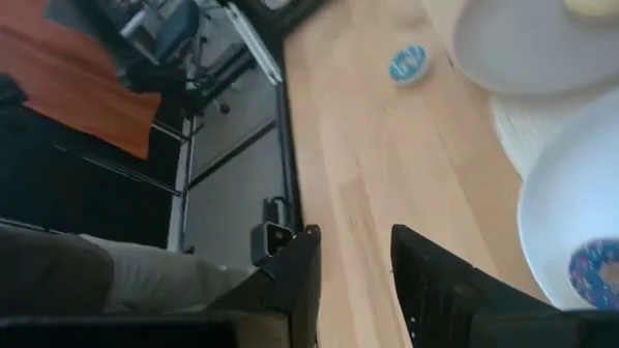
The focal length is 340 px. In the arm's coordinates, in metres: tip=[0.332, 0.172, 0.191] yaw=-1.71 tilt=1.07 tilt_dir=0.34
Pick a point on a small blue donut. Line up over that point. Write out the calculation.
Small blue donut: at (408, 67)
Spot straight below the gripper: (522, 317)
Gap right in the image ≈ -0.043 m
Gap up in the image ≈ 0.273 m
Image right, in the arm's axes = (cos(yaw), sin(yaw)) = (cos(-1.71), sin(-1.71)) = (-0.139, -0.990)
Image up, in the arm's axes = (-sin(yaw), cos(yaw)) = (0.990, -0.139)
Move = gap right × image right + gap up × image up = -0.043 × (-0.139, -0.990) + 0.273 × (0.990, -0.139) = (0.276, 0.005) m
Target = tip + move = (0.332, 0.172) + (0.276, 0.005) = (0.608, 0.177) m
Length of the move = √(0.276² + 0.005²) = 0.276 m
Lined up to begin with (within 0.02 m)? 0.276 ≥ 0.02, so no
